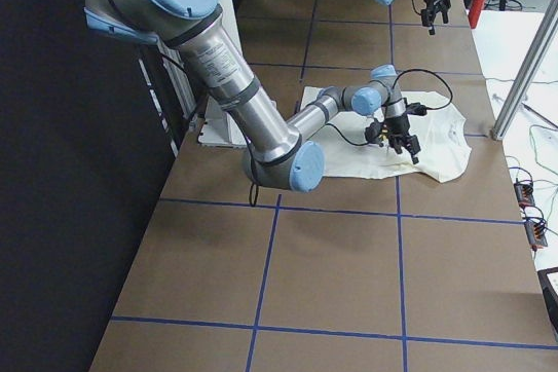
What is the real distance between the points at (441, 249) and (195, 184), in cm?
84.2
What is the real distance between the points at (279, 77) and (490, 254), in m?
1.14
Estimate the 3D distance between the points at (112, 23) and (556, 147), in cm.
159.8
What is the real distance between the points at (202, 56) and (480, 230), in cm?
94.4
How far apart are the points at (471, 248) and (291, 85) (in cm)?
100.8
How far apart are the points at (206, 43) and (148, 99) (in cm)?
71.7
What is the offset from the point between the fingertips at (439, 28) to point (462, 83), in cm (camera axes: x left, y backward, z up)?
-15.2, -17.1, -15.1
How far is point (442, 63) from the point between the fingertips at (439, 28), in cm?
27.8
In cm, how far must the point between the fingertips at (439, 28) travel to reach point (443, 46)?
36.9
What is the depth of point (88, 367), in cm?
97.2
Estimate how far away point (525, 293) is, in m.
1.08
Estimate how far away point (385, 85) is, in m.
1.12
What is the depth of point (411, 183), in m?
1.32
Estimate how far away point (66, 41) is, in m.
0.84
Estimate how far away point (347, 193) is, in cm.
128.8
